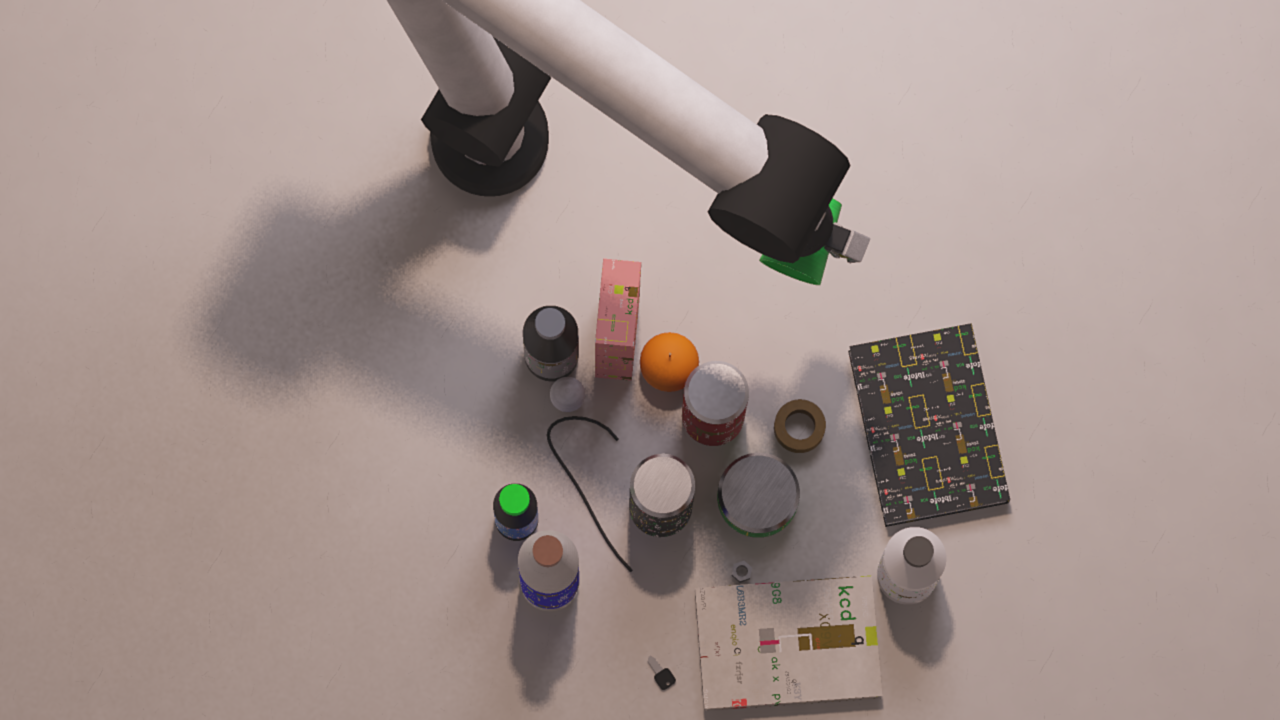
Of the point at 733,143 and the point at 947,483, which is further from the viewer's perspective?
the point at 947,483

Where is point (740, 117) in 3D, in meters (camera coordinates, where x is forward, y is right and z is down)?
(3.462, 0.093, -0.224)

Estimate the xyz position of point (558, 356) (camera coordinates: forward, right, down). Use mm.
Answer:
(3839, -83, -4)

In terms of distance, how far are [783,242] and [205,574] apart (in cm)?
80.6

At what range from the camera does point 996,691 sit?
3.876 m

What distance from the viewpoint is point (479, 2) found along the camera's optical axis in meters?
3.408

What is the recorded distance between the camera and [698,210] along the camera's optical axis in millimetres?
3985

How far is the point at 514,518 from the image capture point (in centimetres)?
381.1

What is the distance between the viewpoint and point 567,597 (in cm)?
384.0

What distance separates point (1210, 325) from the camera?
156.06 inches

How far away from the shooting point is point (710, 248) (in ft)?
13.044

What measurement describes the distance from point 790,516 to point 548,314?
1.090 feet

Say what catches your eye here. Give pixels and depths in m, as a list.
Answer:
- bottle [911, 565]: 3.767 m
- book [788, 643]: 3.864 m

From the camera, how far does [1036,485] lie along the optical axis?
3.924 meters

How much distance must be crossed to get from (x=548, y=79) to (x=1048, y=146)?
1.822ft

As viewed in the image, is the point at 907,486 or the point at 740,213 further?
the point at 907,486

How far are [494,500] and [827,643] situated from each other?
1.227 ft
